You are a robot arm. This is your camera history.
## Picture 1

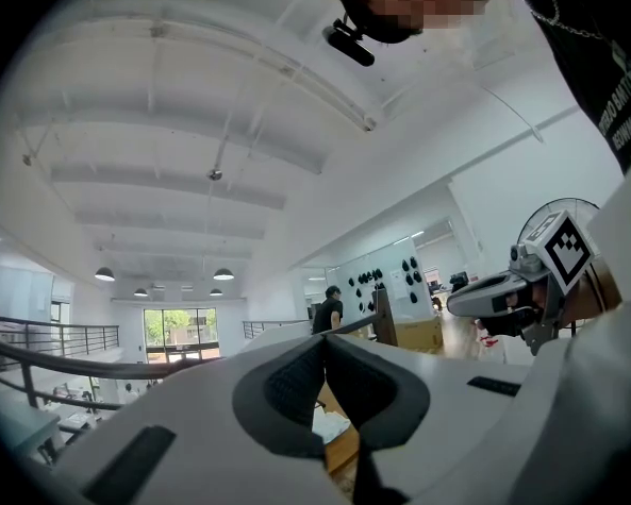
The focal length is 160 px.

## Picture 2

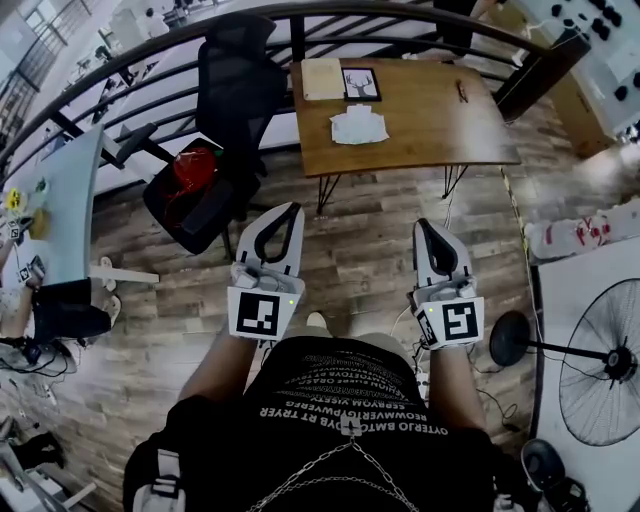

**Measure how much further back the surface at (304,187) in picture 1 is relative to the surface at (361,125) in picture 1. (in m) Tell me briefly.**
Just about 1.32m.

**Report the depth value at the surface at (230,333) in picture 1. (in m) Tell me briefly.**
That's 5.56m.

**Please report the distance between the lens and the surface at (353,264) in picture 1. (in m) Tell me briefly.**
Roughly 4.42m from the viewpoint.

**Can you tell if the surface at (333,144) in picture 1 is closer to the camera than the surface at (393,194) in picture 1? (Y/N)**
N

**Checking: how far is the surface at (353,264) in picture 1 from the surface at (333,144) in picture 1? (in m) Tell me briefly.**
approx 3.05m

